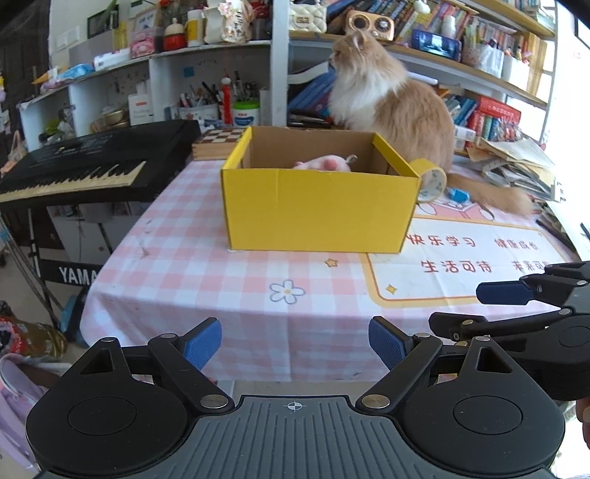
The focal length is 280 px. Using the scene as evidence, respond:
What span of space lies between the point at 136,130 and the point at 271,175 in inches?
26.09

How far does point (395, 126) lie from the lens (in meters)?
0.49

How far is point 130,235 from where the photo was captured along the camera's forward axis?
0.38 metres

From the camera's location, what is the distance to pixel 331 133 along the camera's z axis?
456mm

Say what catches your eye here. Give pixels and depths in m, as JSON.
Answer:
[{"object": "pink plush toy", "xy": [325, 163], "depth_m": 0.422}, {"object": "pink checked tablecloth", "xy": [192, 265], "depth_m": 0.335}, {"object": "open yellow cardboard box", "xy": [317, 206], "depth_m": 0.319}, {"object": "chessboard", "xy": [219, 141], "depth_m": 0.600}, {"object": "printed desk mat", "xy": [461, 265], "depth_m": 0.358}, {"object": "black keyboard", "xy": [92, 161], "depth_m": 0.585}]

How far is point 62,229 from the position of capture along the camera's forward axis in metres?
1.00

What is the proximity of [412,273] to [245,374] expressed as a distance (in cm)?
27.4

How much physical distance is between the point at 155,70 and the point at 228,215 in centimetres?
72.6

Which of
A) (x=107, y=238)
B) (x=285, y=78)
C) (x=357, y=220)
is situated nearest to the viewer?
(x=357, y=220)

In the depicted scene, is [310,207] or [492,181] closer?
[310,207]

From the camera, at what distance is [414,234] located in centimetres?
41.2

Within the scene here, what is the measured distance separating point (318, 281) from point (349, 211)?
0.09 m

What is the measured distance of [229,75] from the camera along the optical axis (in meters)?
0.82

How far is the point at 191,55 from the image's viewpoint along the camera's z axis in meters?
0.78

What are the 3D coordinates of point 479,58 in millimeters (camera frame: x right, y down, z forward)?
(530, -567, 506)

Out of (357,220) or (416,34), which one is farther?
(416,34)

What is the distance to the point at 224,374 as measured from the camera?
368mm

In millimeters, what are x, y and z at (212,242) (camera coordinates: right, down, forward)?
(-118, -16, 374)
